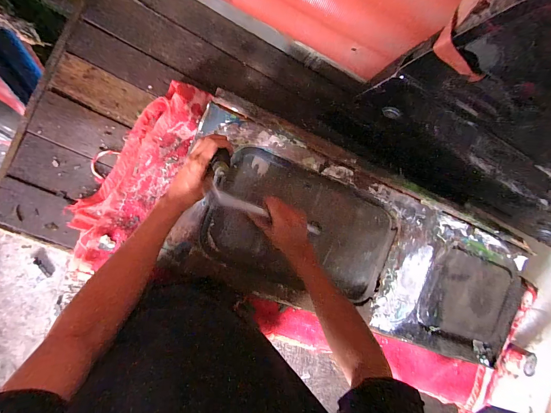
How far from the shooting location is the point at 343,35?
1.708ft

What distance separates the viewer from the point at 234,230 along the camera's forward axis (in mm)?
643

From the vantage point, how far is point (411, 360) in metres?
0.822

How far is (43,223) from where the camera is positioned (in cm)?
60.3

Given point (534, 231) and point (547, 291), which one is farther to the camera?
point (547, 291)

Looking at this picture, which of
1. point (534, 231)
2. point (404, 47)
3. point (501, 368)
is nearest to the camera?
point (404, 47)

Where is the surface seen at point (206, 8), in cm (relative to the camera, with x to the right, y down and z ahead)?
(-15.9, -45.8, 67.0)

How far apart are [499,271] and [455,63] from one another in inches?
27.65

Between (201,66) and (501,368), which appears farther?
(501,368)

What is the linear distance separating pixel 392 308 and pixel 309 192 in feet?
1.213

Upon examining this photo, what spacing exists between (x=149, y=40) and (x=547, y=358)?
1491mm

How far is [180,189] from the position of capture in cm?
49.9

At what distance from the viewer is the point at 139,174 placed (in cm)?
62.4

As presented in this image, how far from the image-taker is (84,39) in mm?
609

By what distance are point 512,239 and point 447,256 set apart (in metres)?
0.212

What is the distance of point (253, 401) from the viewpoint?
0.551m

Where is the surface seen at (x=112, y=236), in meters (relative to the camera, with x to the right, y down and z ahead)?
(-0.348, 0.064, 0.619)

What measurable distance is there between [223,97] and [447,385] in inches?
40.04

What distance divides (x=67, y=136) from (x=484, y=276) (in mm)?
1086

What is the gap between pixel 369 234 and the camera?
0.721 metres

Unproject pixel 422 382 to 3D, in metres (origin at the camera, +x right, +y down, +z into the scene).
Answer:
(0.419, 0.503, 0.829)

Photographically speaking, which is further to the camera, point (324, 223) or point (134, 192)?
point (324, 223)

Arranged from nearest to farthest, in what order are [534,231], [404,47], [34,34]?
1. [404,47]
2. [34,34]
3. [534,231]
